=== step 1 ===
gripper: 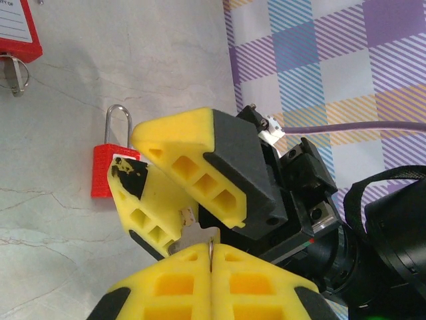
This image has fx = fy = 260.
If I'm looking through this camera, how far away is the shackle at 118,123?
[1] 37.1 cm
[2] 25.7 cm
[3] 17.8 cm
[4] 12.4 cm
[2]

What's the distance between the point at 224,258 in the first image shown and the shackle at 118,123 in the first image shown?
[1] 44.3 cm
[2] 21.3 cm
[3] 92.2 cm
[2]

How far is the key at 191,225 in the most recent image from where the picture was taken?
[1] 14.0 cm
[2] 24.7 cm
[1]

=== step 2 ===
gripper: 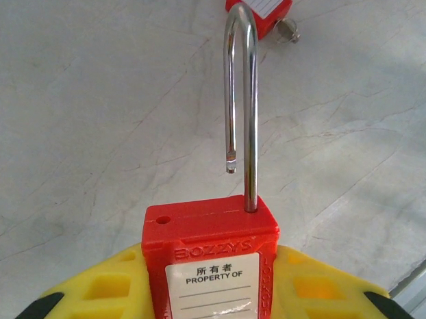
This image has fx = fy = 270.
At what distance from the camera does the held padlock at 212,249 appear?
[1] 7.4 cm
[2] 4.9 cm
[1]

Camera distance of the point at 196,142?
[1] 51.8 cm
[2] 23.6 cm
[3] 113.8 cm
[2]

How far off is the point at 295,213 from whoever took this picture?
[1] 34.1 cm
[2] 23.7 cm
[2]

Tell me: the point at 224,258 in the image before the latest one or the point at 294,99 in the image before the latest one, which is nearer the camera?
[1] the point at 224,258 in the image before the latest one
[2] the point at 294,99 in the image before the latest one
[1]

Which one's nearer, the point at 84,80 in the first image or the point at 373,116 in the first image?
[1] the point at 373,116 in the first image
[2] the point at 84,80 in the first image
[2]

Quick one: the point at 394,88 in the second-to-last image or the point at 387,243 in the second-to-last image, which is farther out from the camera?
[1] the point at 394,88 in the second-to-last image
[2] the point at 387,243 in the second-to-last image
[1]

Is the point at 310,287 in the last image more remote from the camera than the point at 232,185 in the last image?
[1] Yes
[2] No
[2]

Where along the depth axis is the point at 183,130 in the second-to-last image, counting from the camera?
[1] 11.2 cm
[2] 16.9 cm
[1]

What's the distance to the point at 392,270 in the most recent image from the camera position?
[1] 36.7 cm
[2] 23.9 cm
[2]

